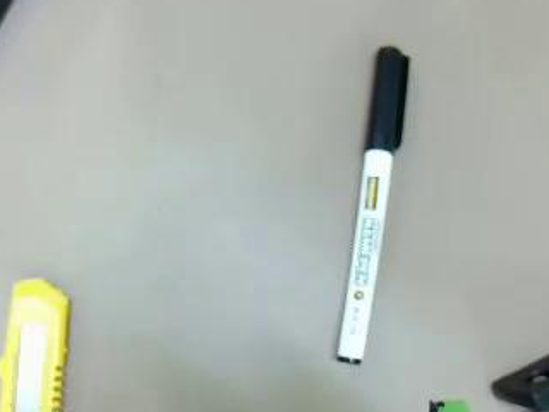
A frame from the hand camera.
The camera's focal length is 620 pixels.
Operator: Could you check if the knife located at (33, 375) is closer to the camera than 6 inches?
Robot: no
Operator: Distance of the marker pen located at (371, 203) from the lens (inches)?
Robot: 10.1 inches
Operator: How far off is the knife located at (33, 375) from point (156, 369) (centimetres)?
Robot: 4.9 centimetres
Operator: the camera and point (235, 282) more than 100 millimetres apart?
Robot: yes
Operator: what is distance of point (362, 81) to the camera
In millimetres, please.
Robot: 274 millimetres
